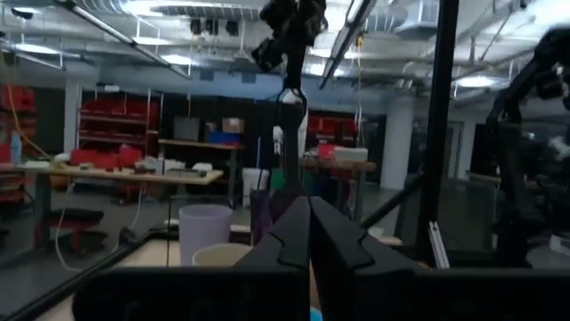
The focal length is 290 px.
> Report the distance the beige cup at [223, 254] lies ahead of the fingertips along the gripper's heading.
20.3 centimetres.
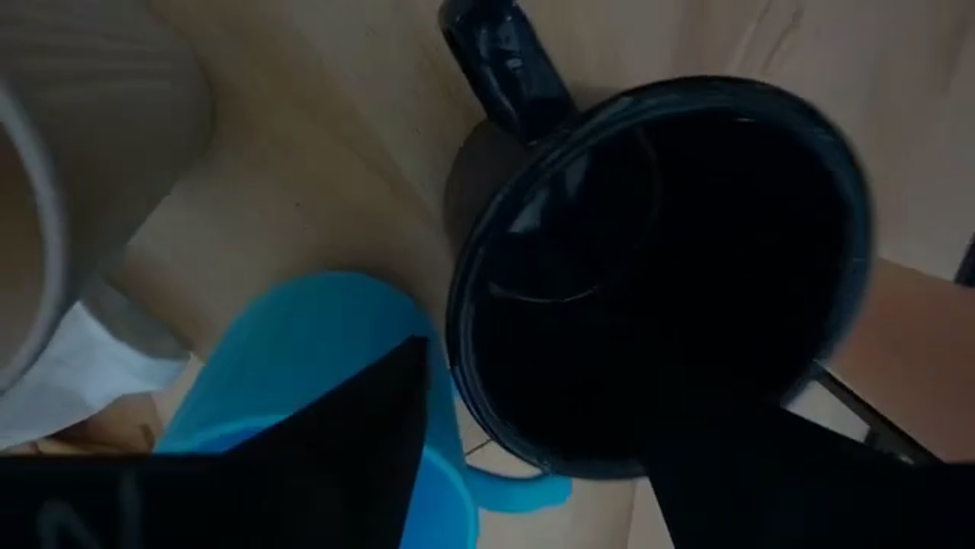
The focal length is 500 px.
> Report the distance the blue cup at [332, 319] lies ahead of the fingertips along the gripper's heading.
4.5 centimetres.
